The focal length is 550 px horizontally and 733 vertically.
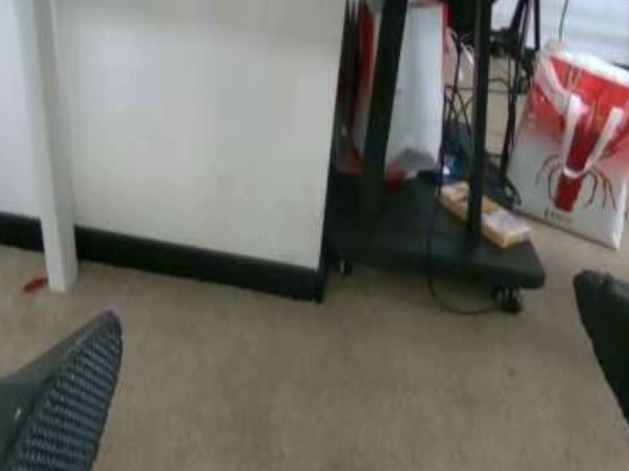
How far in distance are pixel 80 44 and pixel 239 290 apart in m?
0.389

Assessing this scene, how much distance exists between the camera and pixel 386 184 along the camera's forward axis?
116.6cm

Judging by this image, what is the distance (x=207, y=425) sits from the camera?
72.0 centimetres

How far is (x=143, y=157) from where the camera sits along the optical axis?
0.894 meters

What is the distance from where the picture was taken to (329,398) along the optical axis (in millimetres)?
793

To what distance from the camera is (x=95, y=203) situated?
92.8 centimetres

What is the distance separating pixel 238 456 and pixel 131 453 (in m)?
0.133

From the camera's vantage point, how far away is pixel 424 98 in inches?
42.12

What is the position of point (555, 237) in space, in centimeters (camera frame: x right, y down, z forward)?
(56.4, 0.5, 130.0)

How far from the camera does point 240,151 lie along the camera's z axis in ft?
2.896

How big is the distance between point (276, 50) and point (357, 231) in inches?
12.12

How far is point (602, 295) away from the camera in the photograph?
0.347ft

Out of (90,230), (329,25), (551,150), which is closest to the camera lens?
(329,25)

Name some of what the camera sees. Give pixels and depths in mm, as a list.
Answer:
- red-and-white bag (592, 150): 1239 mm
- black cart (423, 234): 1040 mm

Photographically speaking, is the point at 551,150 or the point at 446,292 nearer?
the point at 446,292

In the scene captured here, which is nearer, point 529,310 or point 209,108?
point 209,108

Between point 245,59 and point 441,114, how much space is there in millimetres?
439

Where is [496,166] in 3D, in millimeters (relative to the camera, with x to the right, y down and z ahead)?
(457, -127, 1396)
